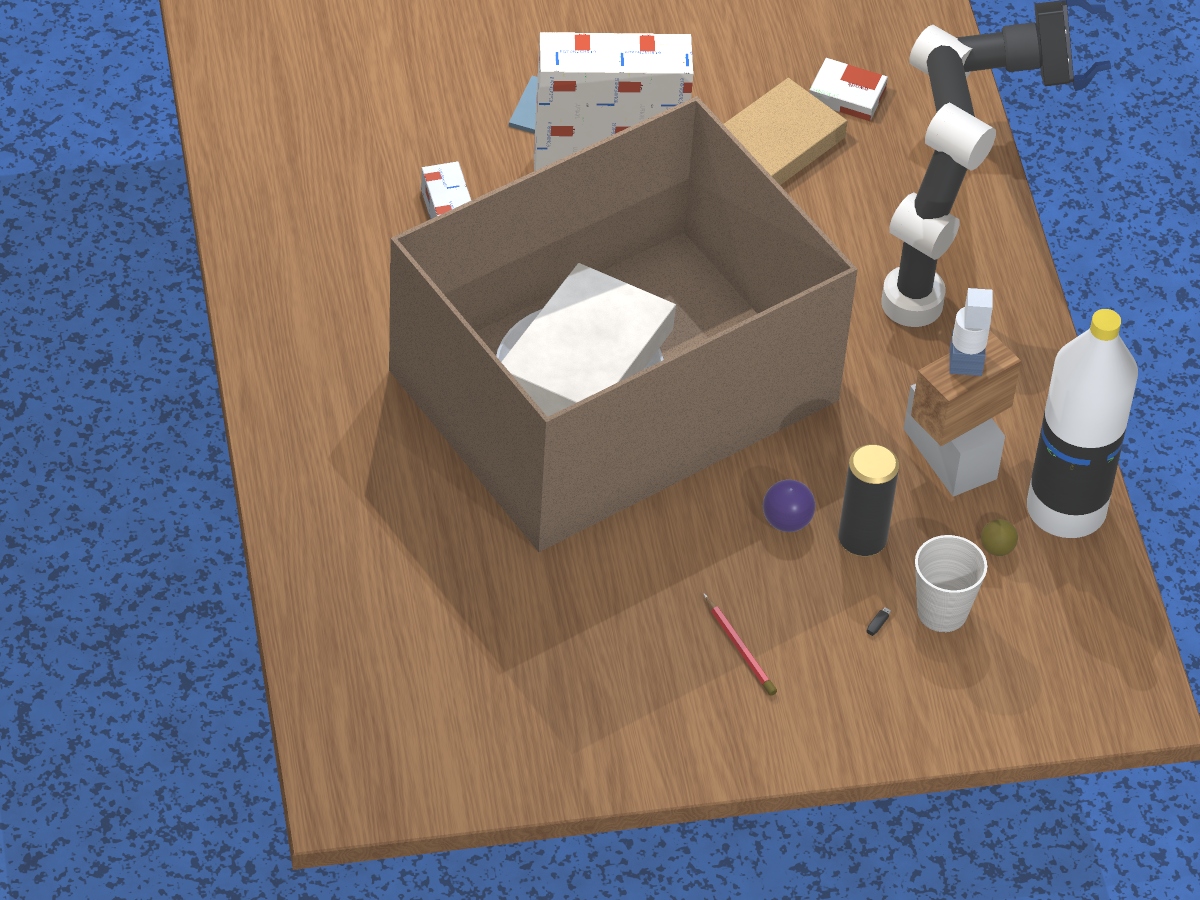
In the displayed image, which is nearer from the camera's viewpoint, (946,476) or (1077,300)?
(946,476)

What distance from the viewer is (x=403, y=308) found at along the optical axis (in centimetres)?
454.4

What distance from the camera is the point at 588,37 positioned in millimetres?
4714

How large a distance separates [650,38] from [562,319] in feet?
1.16

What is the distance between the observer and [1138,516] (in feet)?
18.17

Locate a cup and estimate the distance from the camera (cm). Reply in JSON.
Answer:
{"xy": [948, 581], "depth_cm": 448.4}

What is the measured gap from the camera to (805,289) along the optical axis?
4.61m

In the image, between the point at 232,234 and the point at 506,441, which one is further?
the point at 232,234

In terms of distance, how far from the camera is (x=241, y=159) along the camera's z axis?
4850 mm

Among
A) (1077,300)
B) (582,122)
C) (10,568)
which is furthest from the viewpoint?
(1077,300)

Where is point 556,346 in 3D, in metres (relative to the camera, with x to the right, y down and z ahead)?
(-0.047, -0.113, 4.573)

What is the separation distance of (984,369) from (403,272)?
631 millimetres

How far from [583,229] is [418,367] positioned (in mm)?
259

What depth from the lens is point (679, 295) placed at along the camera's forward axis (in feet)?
15.57

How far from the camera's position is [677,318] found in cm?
472.4

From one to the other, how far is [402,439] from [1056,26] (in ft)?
2.94

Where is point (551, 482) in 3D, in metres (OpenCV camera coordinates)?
(-0.051, 0.034, 4.427)

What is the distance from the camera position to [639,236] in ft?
15.61
